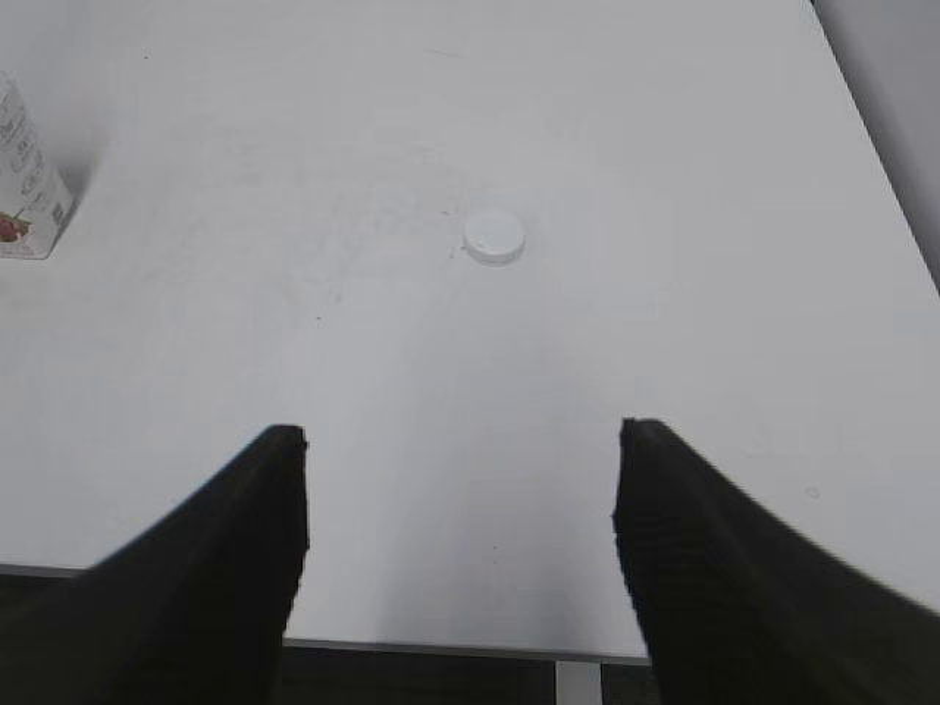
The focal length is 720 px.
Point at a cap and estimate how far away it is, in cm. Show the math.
Pixel: (494, 234)
Edge pixels: (463, 238), (525, 238)
Span in the image = 525 - 463 = 62 px
Actual span ≈ 4.0 cm
Distance = focal length × actual span / span in the image = 720 × 4.0 / 62 = 46.5 cm
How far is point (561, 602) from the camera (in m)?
0.34
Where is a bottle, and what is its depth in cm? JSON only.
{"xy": [25, 182], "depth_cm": 41.3}
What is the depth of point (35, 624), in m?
0.07
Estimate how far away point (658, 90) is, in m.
0.57
